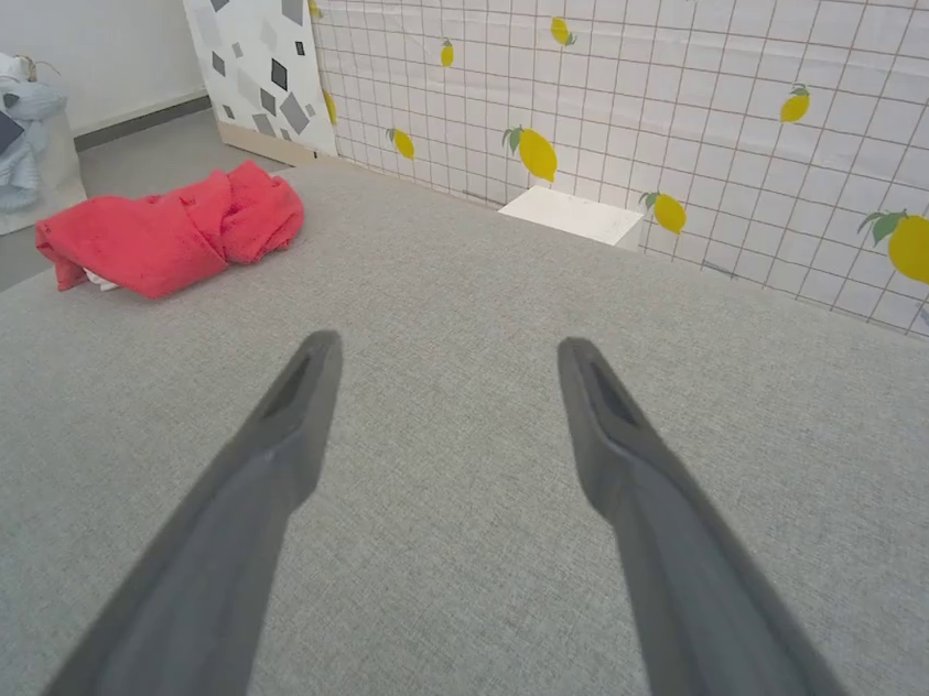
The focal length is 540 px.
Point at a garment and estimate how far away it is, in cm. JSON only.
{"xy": [158, 241], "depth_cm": 40.4}
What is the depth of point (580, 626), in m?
0.214
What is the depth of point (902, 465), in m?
0.263
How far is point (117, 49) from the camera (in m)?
1.795
